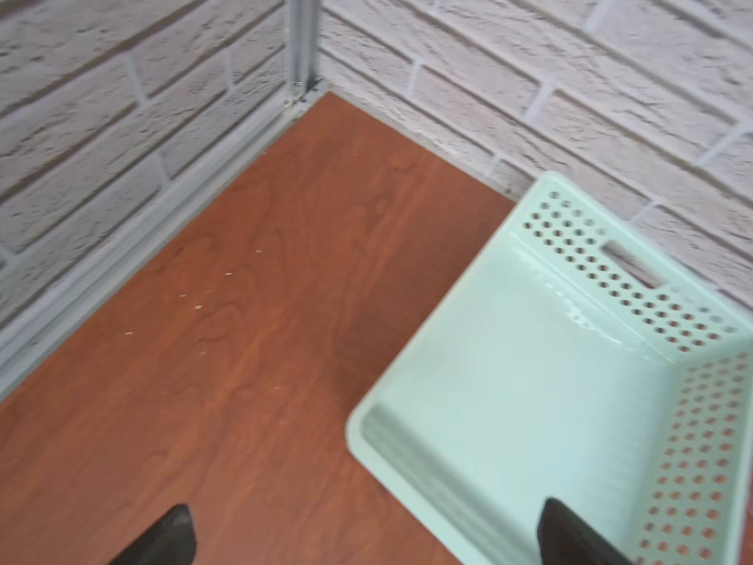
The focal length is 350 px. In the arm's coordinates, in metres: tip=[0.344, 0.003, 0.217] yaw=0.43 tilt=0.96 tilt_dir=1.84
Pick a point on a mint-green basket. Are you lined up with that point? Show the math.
Mint-green basket: at (574, 383)
Where the gripper would land, going straight down: (309, 507)
Offset right in the image ≈ 0.260 m
Offset up in the image ≈ 0.105 m
Image right, in the arm's axes = (cos(yaw), sin(yaw)) = (cos(0.43), sin(0.43)) = (0.909, 0.417)
Image up, in the arm's axes = (-sin(yaw), cos(yaw)) = (-0.417, 0.909)
Move = offset right * image right + offset up * image up = 0.260 * (0.909, 0.417) + 0.105 * (-0.417, 0.909) = (0.193, 0.204) m
Target = tip + move = (0.344, 0.003) + (0.193, 0.204) = (0.537, 0.207) m
Distance to move = sqrt(0.193^2 + 0.204^2) = 0.281 m
Lined up (within 0.02 m)? 0.281 >= 0.02, so no
